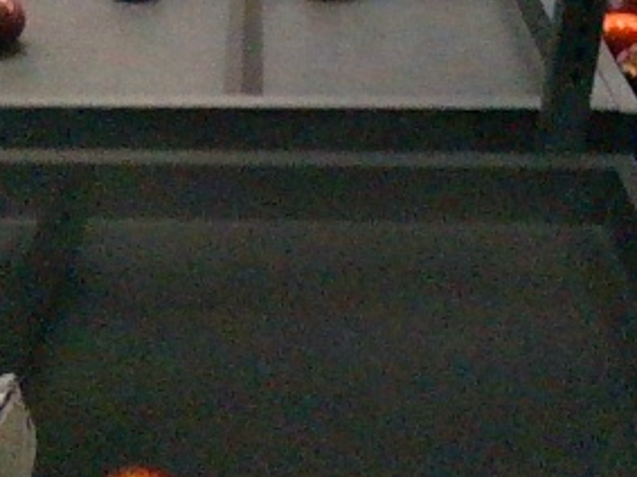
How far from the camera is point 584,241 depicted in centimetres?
90.3

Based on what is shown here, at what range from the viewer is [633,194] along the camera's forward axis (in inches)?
34.17

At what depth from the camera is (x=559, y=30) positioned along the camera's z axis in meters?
0.884

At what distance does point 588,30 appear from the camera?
0.882 meters

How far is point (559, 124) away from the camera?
918 millimetres

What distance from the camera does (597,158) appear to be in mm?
907
